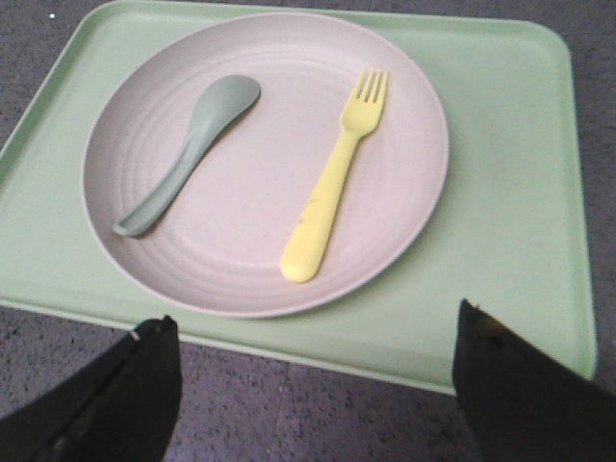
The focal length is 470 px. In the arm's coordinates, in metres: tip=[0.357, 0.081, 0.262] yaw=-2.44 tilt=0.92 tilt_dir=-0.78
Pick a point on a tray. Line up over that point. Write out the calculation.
Tray: at (501, 244)
Where the gripper would land: (349, 433)
Gap right in the picture ≈ 0.093 m
Gap up in the picture ≈ 0.096 m
Picture right, in the arm's axes = (cos(yaw), sin(yaw)) = (cos(-2.44), sin(-2.44)) = (-0.764, -0.645)
Picture up, in the arm's axes = (-sin(yaw), cos(yaw)) = (0.645, -0.764)
Move = gap right × picture right + gap up × picture up = 0.093 × (-0.764, -0.645) + 0.096 × (0.645, -0.764) = (-0.009, -0.133) m
New position = tip + move = (0.357, 0.081) + (-0.009, -0.133) = (0.348, -0.052) m
Length of the move = √((-0.009)² + (-0.133)²) = 0.133 m
Lined up before the move (within 0.02 m)? 0.133 ≥ 0.02, so no
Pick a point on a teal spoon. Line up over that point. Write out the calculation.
Teal spoon: at (232, 95)
Where the gripper would land: (349, 433)
Gap right in the picture ≈ -0.067 m
Gap up in the picture ≈ 0.211 m
Picture right, in the arm's axes = (cos(yaw), sin(yaw)) = (cos(-2.44), sin(-2.44)) = (-0.764, -0.645)
Picture up, in the arm's axes = (-sin(yaw), cos(yaw)) = (0.645, -0.764)
Move = gap right × picture right + gap up × picture up = -0.067 × (-0.764, -0.645) + 0.211 × (0.645, -0.764) = (0.187, -0.118) m
New position = tip + move = (0.357, 0.081) + (0.187, -0.118) = (0.544, -0.037) m
Length of the move = √(0.187² + (-0.118)²) = 0.221 m
Lined up before the move (within 0.02 m)? 0.221 ≥ 0.02, so no
